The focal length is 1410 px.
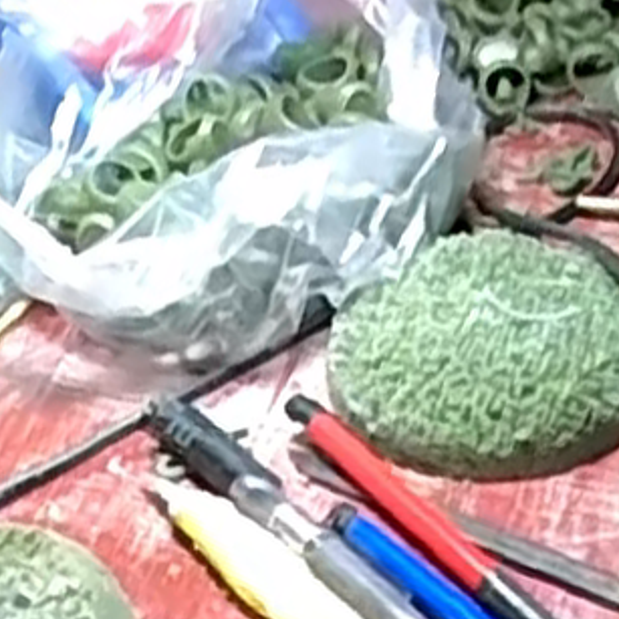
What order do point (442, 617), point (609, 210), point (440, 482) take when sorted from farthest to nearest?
1. point (609, 210)
2. point (440, 482)
3. point (442, 617)

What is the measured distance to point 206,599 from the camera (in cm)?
40.3

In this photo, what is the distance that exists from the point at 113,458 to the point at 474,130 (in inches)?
7.52

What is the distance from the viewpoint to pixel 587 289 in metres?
0.459

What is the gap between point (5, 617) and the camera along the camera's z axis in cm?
35.9

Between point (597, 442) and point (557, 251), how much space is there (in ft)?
0.271

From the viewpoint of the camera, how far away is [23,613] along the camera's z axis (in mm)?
360

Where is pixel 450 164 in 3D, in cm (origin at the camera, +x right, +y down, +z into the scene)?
(5.0, -5.1, 50.0)

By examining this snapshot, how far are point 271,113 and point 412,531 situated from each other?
7.45 inches

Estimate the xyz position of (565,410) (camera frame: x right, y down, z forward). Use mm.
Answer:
(77, 30, 421)

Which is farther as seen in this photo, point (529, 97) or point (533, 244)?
point (529, 97)

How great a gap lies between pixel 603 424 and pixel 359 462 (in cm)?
7.5

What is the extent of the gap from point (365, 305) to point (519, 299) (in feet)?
0.168

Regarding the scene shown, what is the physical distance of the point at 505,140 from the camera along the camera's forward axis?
58.2cm

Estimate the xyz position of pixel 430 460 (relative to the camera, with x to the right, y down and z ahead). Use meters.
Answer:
(0.037, 0.046, 0.428)

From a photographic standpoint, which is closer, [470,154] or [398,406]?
[398,406]

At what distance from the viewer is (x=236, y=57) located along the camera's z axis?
0.590 meters

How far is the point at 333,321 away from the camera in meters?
0.472

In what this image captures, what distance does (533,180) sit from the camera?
55.9 centimetres

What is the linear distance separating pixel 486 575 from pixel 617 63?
0.946 ft

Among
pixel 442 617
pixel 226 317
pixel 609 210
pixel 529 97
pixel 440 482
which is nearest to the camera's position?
pixel 442 617

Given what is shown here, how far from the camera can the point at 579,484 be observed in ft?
1.381

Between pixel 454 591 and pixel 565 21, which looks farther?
pixel 565 21
